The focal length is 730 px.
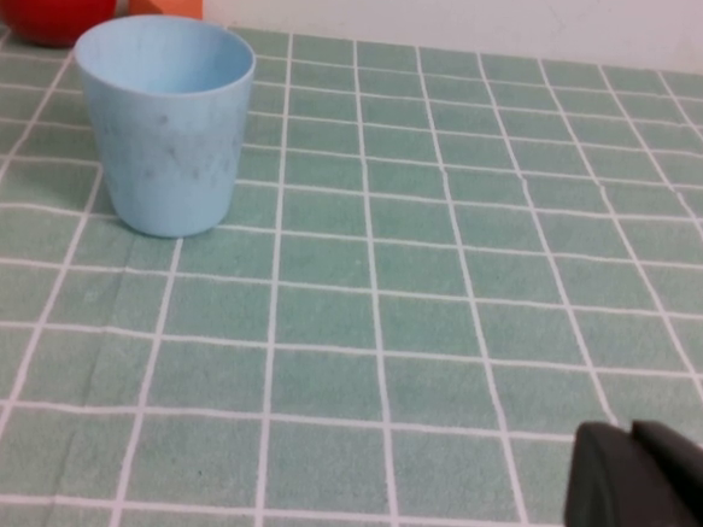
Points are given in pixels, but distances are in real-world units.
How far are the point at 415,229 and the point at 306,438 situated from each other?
0.526 feet

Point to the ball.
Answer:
(54, 1)

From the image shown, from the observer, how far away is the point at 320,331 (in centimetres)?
33.8

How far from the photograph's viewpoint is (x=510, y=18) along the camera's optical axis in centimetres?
59.7

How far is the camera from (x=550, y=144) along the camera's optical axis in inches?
20.23

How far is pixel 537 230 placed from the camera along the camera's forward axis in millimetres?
431

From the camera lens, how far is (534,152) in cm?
50.2

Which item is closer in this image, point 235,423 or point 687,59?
point 235,423

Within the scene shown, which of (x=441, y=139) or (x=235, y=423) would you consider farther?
(x=441, y=139)

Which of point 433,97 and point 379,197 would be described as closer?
point 379,197

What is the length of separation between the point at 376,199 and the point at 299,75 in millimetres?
157

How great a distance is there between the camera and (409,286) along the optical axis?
374 mm

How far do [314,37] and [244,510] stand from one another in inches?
16.69

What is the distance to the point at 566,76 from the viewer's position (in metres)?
0.602

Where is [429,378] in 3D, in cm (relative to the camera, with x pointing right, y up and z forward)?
(3.5, -5.2, 32.7)

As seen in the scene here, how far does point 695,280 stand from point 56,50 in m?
0.436

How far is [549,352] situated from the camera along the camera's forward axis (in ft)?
1.157

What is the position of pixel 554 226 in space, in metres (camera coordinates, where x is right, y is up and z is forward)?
(0.120, 0.022, 0.438)
